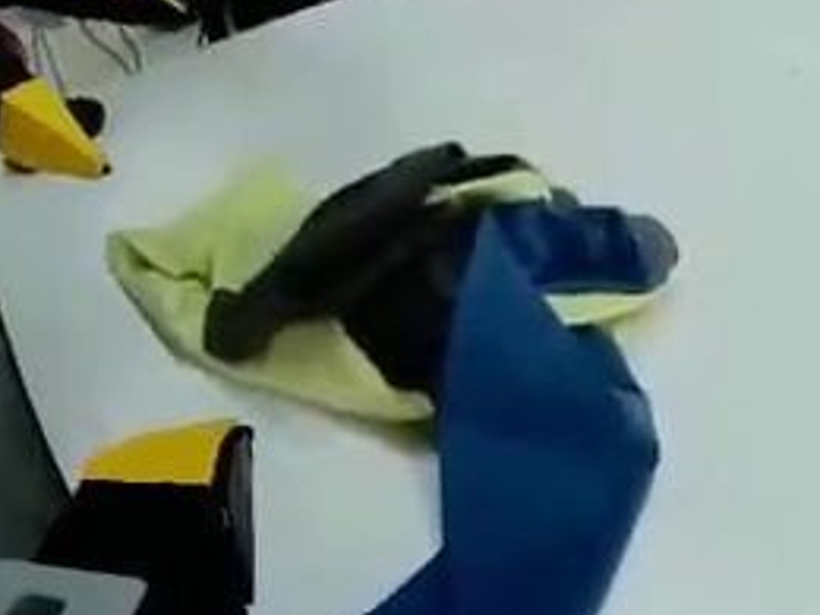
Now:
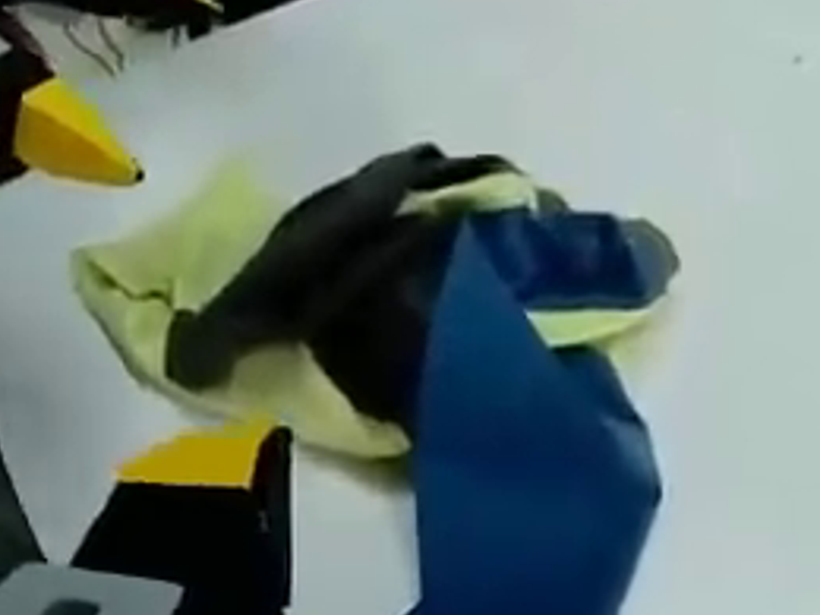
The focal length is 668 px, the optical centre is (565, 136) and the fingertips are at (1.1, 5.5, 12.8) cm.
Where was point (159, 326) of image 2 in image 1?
[197, 304]
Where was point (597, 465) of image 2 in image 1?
[604, 429]
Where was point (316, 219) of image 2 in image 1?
[349, 208]
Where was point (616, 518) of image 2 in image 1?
[619, 477]
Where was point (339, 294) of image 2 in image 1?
[369, 276]
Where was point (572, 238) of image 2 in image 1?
[582, 230]
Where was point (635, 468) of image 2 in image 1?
[637, 433]
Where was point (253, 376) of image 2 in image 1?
[290, 349]
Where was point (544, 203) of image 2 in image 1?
[557, 198]
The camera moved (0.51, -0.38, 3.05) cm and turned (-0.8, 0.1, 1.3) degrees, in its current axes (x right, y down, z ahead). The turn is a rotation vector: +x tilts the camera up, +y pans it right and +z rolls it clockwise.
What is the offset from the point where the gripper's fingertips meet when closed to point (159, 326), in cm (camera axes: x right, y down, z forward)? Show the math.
In image 1: (197, 304)
Lens distortion: too large to triangulate
Estimated depth ≈ 25.7 cm
Right of the camera ≈ -18.7 cm
Down from the camera ≈ 8.7 cm
From the fingertips = (right, down, depth) - fingertips = (-18.7, 8.7, 25.7) - (1.1, 5.5, 12.8) = (-19.8, 3.2, 12.9) cm
Would closing now pinch that exact spot? no
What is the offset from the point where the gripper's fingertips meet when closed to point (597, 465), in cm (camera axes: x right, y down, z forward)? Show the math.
In image 1: (604, 429)
Lens distortion: too large to triangulate
Estimated depth ≈ 20.4 cm
Right of the camera ≈ 1.1 cm
Down from the camera ≈ 11.0 cm
From the fingertips = (right, down, depth) - fingertips = (1.1, 11.0, 20.4) - (1.1, 5.5, 12.8) = (0.0, 5.5, 7.6) cm
Would closing now pinch that exact spot? no
